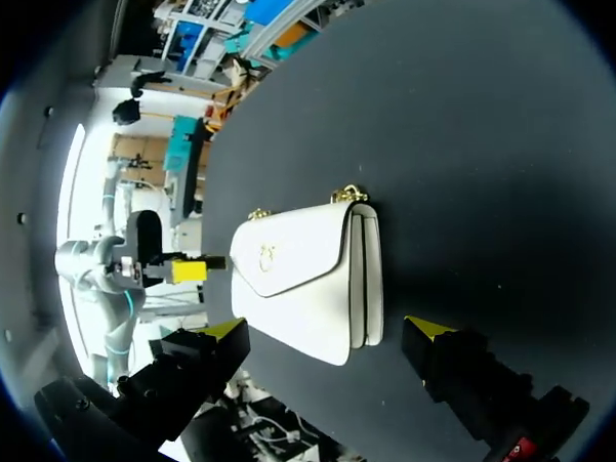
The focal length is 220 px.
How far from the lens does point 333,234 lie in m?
0.160

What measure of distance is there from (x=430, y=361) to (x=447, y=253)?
0.101 meters

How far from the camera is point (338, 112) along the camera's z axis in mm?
236

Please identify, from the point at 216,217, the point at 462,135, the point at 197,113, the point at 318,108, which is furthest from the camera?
the point at 197,113

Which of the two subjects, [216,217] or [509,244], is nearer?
[509,244]

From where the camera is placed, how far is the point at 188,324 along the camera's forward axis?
1912mm

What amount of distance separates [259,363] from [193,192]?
1.195m

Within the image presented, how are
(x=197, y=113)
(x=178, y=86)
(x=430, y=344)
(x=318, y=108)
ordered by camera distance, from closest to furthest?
(x=430, y=344), (x=318, y=108), (x=178, y=86), (x=197, y=113)

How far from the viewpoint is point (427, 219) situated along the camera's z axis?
0.155m

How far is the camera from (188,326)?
1.905m

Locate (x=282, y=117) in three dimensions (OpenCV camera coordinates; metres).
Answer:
(-0.047, -0.195, 0.335)

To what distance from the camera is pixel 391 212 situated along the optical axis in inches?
7.13

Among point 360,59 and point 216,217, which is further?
point 216,217

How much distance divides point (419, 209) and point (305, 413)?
34.3 cm

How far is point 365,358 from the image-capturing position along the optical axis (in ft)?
0.622

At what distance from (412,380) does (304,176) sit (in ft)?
0.864

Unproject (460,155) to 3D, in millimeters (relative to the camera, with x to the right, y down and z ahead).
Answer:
(118, -62, 132)

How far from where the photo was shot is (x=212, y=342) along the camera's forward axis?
0.244 feet

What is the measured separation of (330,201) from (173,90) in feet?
11.671

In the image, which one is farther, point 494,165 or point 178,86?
point 178,86

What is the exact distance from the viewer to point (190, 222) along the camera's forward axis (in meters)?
2.534

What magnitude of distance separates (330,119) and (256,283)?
214 mm

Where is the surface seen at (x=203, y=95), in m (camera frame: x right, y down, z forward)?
(-1.661, -2.099, 2.602)
